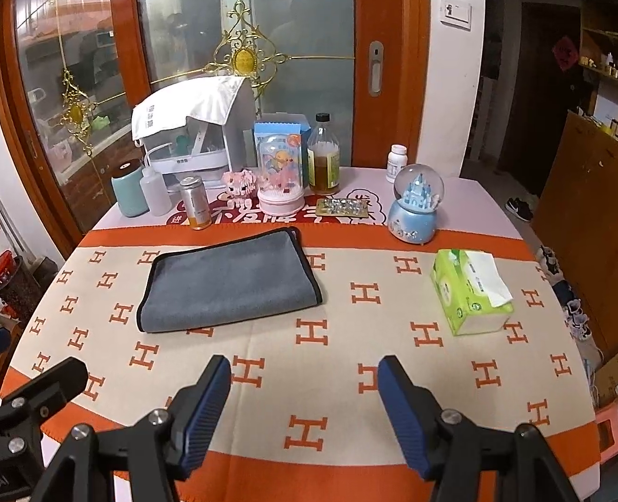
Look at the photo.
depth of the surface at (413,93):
0.665 m
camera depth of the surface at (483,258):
0.422 m
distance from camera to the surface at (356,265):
0.510 m
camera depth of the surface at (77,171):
0.925 m
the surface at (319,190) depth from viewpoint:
0.686 m
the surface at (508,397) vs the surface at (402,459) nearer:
the surface at (402,459)
